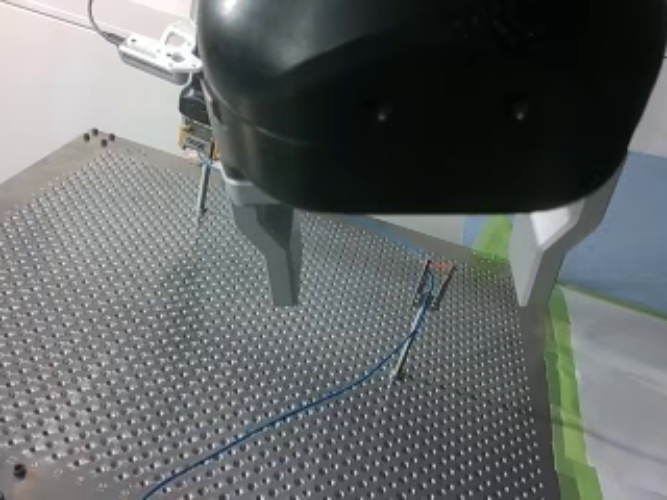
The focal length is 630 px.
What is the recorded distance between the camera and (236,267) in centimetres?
87.6

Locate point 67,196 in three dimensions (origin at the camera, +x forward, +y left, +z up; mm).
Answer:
(921, 376, 75)

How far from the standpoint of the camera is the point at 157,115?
1582mm

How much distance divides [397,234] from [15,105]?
1119 millimetres

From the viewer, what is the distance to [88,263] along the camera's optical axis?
802mm

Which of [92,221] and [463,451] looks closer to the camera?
[463,451]

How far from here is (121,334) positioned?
0.709 m

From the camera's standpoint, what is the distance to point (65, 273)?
77.4 cm

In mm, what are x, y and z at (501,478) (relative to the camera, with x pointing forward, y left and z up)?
(660, -178, -242)

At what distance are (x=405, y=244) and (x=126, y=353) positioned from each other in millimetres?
516

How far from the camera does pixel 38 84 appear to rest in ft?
5.256

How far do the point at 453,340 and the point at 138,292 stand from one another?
1.353 ft

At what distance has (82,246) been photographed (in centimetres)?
83.0

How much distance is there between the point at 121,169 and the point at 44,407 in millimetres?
511

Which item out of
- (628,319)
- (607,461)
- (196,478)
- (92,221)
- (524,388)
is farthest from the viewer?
(628,319)

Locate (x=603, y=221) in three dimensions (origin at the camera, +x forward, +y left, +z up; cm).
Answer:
(127.9, -55.2, 5.8)

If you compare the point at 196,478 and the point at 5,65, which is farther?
the point at 5,65

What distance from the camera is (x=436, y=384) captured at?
768mm

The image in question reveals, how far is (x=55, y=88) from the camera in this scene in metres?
1.597

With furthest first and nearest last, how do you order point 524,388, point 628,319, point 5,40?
point 5,40, point 628,319, point 524,388

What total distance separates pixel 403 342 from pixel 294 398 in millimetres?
175

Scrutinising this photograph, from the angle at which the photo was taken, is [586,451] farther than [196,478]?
Yes

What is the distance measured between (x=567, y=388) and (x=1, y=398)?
0.661m
